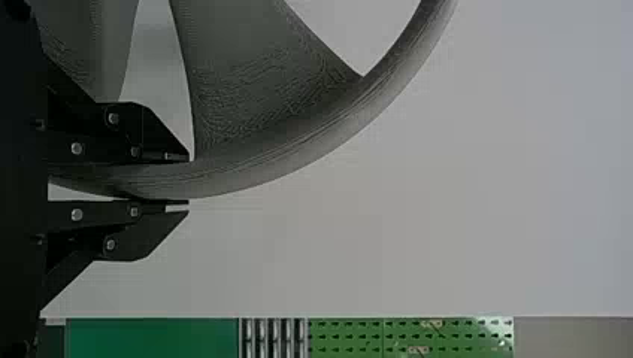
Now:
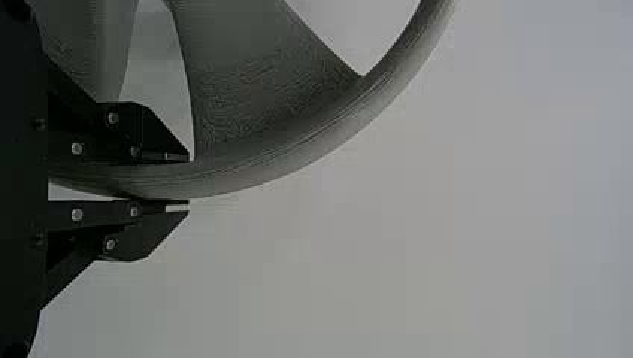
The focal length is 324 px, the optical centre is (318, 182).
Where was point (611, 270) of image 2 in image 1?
[570, 235]
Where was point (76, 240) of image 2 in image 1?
on the gripper
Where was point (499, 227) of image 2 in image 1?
[472, 199]
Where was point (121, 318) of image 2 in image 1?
[160, 276]
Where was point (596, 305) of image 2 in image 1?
[555, 264]
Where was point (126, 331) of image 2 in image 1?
[164, 286]
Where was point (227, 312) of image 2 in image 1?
[244, 271]
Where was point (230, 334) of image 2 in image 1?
[247, 289]
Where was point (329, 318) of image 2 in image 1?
[327, 276]
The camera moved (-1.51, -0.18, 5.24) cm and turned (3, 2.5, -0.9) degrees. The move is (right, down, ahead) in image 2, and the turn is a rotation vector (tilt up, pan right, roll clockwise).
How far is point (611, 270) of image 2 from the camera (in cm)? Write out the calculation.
Same point in image 1: (570, 235)
Lens distortion: small
Without the rotation = (570, 235) rotated by (-3, -2.5, 0.9) degrees = (549, 254)
Parallax in x = 549 - 611 = -62 px
Pixels from centre = 549 - 318 = 231 px
Depth = (focal length * move right - pixels from centre * move ahead) / parallax = (324 * (-1.51) - 231 * 5.24) / (-62) = (-489.24 - 1210.44) / (-62) = -1699.68 / (-62) = 27.4 cm
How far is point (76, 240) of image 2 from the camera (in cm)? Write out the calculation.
Same point in image 1: it moves with the camera, so can't triangulate
Depth ≈ 10.5 cm
